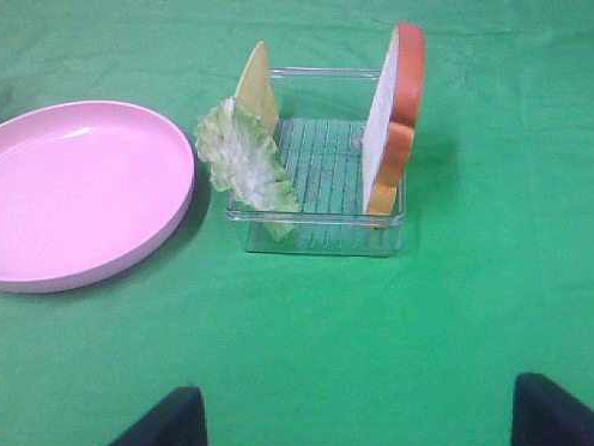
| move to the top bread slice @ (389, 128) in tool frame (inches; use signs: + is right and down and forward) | [1, -1, 13] |
